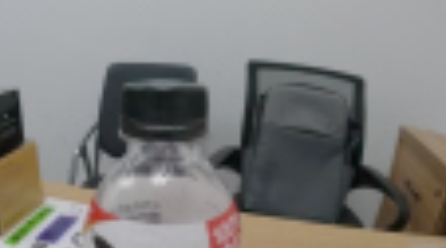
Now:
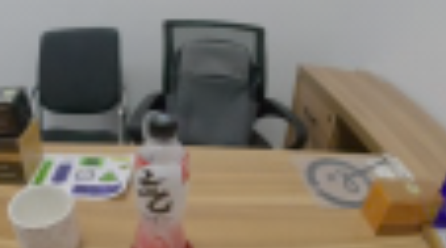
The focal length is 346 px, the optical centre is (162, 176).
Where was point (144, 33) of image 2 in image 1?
[226, 81]
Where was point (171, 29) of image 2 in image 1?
[256, 71]
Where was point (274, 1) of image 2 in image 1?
[372, 53]
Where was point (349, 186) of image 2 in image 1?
out of view
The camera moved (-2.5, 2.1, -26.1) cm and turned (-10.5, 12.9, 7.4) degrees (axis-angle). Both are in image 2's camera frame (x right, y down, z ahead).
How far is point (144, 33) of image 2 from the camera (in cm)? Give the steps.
In image 1: (226, 81)
Lens distortion: too large to triangulate
Depth ≈ 164.2 cm
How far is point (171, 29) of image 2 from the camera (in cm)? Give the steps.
In image 1: (256, 71)
Lens distortion: too large to triangulate
Depth ≈ 130.1 cm
